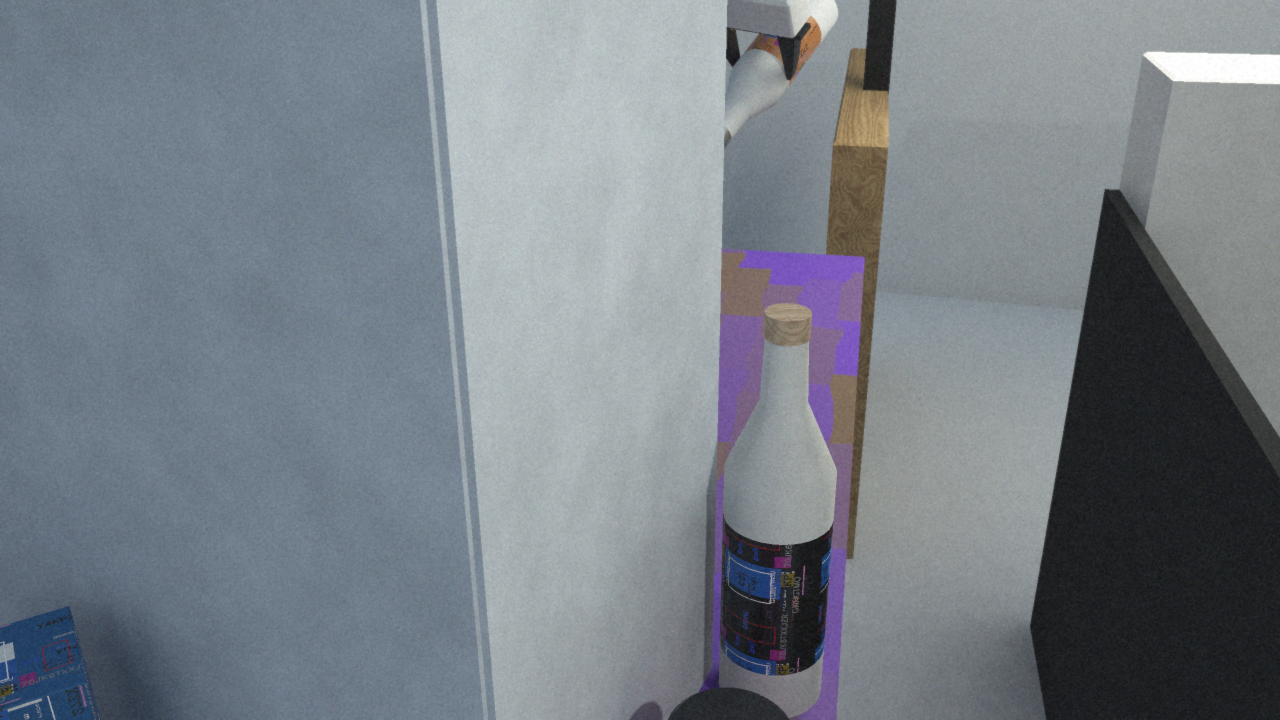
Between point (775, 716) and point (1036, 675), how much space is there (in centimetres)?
131.1

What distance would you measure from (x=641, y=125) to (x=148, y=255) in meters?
0.239

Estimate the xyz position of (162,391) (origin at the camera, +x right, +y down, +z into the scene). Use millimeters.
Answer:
(-222, 15, 520)

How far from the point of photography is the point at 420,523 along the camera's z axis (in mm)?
485

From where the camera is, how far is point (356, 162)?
422mm

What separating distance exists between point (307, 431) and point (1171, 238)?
50.24 inches

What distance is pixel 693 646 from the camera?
80.0cm

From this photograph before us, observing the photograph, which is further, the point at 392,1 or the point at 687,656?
the point at 687,656

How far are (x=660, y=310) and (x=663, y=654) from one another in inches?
9.73

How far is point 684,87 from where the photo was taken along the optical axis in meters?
0.609

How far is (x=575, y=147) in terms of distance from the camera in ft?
1.642

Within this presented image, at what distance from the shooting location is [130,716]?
0.645m

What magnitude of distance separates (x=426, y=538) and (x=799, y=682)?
15.75 inches

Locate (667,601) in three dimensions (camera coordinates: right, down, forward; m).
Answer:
(0.018, 0.157, 0.728)

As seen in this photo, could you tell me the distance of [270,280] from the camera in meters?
0.464

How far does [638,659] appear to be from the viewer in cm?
69.4

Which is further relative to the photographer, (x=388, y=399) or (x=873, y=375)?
(x=873, y=375)

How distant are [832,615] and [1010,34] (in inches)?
95.46

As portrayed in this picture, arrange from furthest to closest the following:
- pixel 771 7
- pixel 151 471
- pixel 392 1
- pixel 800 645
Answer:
1. pixel 771 7
2. pixel 800 645
3. pixel 151 471
4. pixel 392 1

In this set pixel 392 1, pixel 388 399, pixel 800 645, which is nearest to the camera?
pixel 392 1

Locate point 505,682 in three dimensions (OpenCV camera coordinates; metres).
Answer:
(-0.063, 0.151, 0.524)

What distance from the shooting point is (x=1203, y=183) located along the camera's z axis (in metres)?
1.405
